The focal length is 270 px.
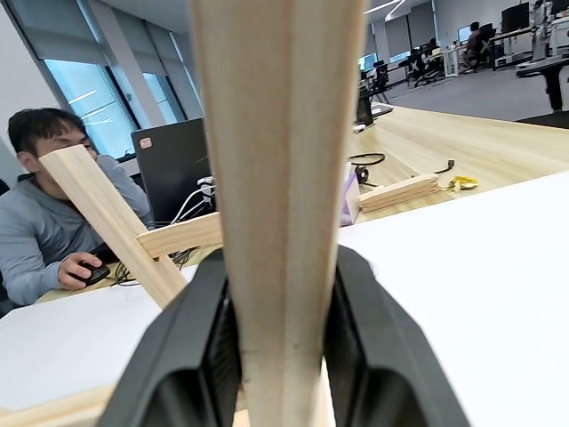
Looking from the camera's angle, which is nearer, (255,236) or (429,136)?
(255,236)

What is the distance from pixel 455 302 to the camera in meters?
0.243

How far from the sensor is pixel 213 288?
2.59 inches

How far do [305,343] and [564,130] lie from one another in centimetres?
69.1

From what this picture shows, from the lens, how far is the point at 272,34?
0.042 metres

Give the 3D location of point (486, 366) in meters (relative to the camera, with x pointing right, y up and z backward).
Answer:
(0.141, -0.096, -0.187)

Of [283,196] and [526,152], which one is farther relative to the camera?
[526,152]

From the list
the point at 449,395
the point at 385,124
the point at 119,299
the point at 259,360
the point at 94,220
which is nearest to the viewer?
the point at 449,395

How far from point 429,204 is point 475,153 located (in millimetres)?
202

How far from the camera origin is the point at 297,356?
72 millimetres

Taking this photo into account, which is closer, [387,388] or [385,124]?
[387,388]

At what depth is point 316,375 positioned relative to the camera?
7.7cm

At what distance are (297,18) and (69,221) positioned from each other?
1100 mm

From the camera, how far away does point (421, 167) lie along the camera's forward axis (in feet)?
1.786

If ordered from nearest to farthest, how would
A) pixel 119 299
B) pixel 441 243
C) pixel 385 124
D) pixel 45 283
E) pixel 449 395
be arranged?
pixel 449 395
pixel 441 243
pixel 119 299
pixel 45 283
pixel 385 124

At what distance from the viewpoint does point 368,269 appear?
0.227 feet

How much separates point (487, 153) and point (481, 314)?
40.9 centimetres

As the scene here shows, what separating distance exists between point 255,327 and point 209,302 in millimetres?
13

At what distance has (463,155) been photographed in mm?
531

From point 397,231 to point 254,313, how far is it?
0.340 m

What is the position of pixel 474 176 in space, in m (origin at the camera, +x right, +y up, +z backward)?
(0.311, 0.086, -0.443)

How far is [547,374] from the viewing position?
0.171 m

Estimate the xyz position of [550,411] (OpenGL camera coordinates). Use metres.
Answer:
(0.157, -0.108, -0.153)
